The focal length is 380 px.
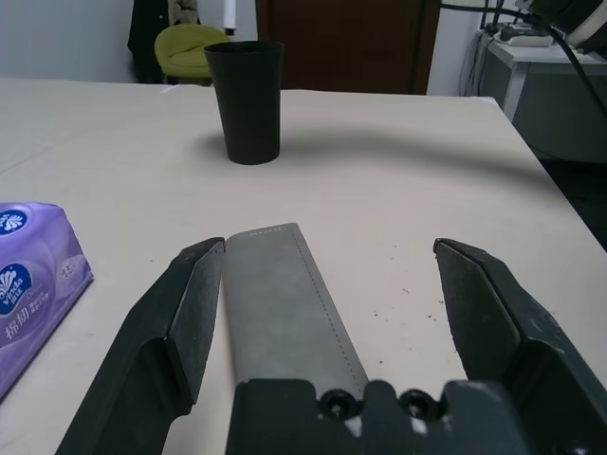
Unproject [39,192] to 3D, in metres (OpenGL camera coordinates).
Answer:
(-0.271, 0.038, -0.380)

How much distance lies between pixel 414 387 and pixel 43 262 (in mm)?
218

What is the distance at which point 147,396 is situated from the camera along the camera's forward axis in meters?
0.076

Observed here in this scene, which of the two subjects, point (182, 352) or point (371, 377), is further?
point (371, 377)

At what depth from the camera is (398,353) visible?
21.0 centimetres

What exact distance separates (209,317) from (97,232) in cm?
25.8

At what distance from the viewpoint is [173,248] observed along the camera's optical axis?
29.6 cm

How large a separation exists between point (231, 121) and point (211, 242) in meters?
0.310

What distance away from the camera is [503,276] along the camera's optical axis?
0.093 m

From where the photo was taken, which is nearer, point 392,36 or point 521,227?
point 521,227

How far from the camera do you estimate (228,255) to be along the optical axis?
0.242 metres

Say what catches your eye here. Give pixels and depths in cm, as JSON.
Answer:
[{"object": "case", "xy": [285, 304], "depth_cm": 20.2}]

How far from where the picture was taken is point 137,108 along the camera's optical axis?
0.631 m

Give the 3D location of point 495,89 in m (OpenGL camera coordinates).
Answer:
(0.887, 0.645, -1.699)

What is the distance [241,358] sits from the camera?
180 mm

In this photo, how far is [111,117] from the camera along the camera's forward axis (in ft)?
1.942

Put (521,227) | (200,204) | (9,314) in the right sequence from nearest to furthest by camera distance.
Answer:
(9,314) < (521,227) < (200,204)

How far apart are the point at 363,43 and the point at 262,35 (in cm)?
49.1
